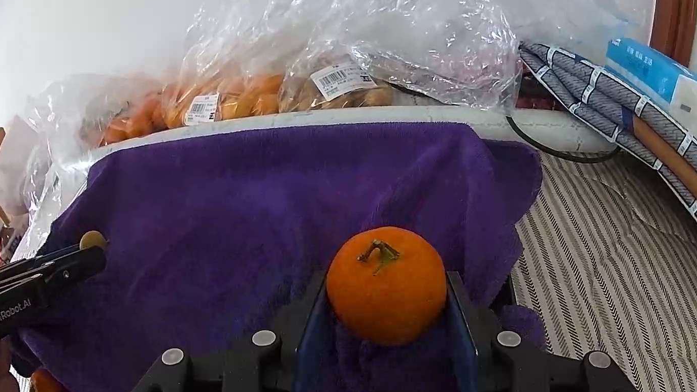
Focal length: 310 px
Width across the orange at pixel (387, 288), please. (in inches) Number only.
1.5
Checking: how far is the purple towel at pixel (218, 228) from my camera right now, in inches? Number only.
7.3
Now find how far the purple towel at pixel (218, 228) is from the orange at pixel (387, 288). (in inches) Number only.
5.7
